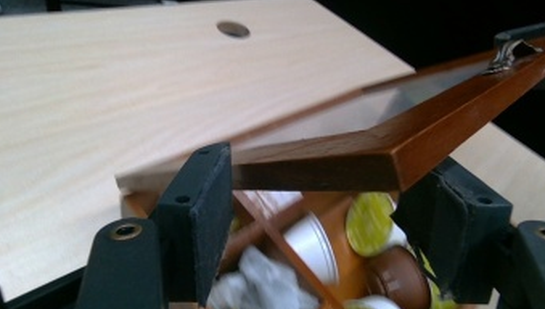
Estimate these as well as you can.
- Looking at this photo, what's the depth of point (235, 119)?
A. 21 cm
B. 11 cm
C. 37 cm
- C
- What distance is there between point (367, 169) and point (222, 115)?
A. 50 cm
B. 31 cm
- B
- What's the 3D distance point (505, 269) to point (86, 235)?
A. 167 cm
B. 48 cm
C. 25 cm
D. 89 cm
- C
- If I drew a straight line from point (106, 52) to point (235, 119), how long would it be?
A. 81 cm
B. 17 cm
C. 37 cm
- B
